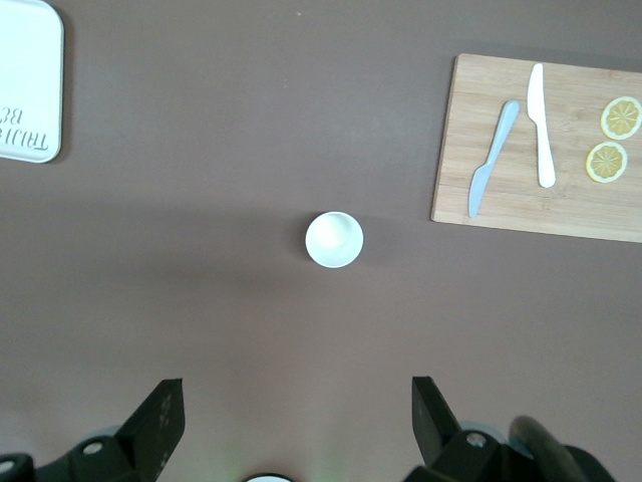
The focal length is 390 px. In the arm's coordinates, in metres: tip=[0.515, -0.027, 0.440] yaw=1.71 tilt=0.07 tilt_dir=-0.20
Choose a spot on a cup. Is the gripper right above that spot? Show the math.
Cup: pixel (335, 235)
Going straight down, the gripper lands at: (318, 236)
Gap right in the image ~ 0.022 m
Gap up in the image ~ 0.001 m
Image right, in the arm's axes = (cos(yaw), sin(yaw)) = (cos(1.71), sin(1.71)) = (-0.139, 0.990)
Image up, in the arm's axes = (-sin(yaw), cos(yaw)) = (-0.990, -0.139)
Move = gap right * image right + gap up * image up = 0.022 * (-0.139, 0.990) + 0.001 * (-0.990, -0.139) = (-0.004, 0.022) m
Goal = tip + move = (0.515, -0.027) + (-0.004, 0.022) = (0.511, -0.005) m
Length of the move = sqrt((-0.004)**2 + 0.022**2) = 0.022 m
Lined up (within 0.02 m)? 0.022 >= 0.02, so no
